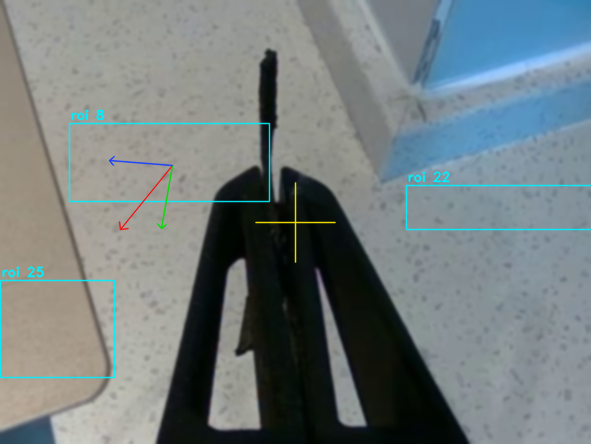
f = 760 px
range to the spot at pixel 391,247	360 millimeters
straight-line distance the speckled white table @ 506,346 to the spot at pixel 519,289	28 millimeters
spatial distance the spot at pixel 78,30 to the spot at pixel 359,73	159 millimeters
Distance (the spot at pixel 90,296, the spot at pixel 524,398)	196 millimeters
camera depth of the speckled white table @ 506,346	344 millimeters
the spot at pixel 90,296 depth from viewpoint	342 millimeters
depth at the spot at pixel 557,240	366 millimeters
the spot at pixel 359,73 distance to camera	353 millimeters
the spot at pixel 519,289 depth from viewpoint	355 millimeters
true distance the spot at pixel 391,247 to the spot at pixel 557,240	77 millimeters
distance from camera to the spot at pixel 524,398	336 millimeters
